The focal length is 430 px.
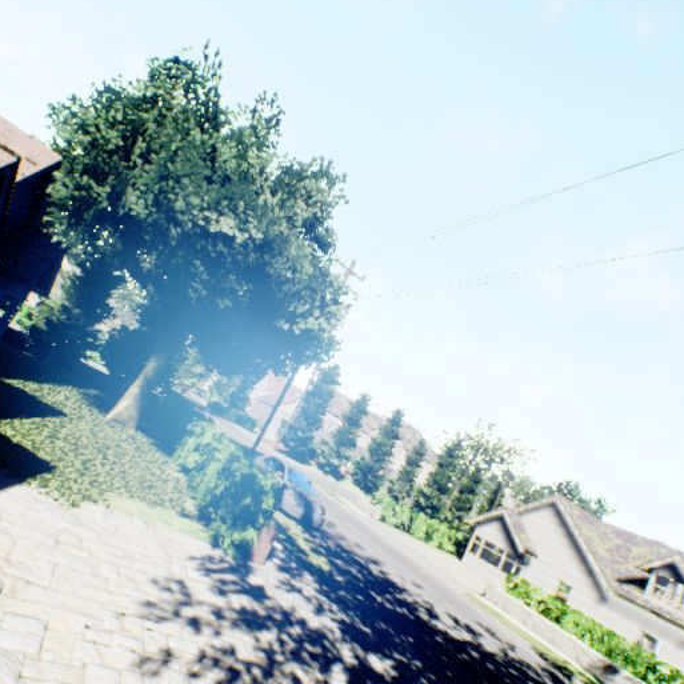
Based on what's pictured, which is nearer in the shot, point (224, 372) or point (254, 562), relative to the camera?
point (254, 562)

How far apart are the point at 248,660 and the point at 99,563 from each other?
2.50 meters

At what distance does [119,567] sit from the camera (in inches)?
229

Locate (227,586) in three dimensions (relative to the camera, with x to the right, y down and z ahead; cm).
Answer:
(-204, 432, 710)

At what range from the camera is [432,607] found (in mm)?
13442

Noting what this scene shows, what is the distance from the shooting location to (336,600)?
9.13 m

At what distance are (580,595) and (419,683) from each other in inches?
1021

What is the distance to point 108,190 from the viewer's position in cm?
1318

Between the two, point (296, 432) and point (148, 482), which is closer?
point (148, 482)

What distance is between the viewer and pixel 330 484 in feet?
135

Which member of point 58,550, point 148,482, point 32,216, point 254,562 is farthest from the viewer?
point 32,216

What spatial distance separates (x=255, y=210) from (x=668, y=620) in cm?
2924

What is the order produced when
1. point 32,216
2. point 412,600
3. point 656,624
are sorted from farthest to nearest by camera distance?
point 656,624 > point 32,216 > point 412,600

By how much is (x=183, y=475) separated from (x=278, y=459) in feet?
15.8

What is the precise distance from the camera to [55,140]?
70.5 ft

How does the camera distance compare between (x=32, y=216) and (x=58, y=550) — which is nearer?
(x=58, y=550)

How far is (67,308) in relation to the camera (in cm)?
2102

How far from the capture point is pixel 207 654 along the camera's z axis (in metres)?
4.93

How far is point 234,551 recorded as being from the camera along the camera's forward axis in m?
8.96

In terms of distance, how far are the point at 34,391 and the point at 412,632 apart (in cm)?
1375

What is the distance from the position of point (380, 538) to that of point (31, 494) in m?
19.5

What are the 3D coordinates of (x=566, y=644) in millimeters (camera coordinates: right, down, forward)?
(9232, 12602, 17331)

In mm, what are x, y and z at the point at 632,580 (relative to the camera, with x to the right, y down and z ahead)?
(17691, 14708, 26147)
